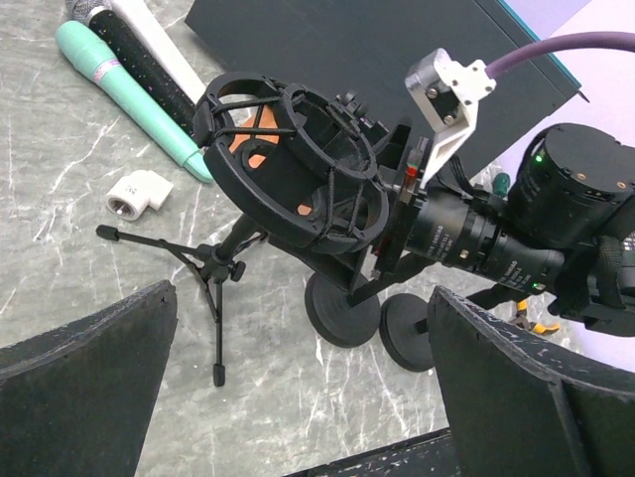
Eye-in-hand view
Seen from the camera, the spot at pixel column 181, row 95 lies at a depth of 0.527 meters.
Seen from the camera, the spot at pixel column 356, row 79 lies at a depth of 0.567 meters.
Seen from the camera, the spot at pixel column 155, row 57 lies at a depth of 0.555 meters.
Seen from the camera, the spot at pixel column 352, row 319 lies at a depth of 0.536 meters.
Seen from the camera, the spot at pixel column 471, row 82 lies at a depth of 0.257 meters.
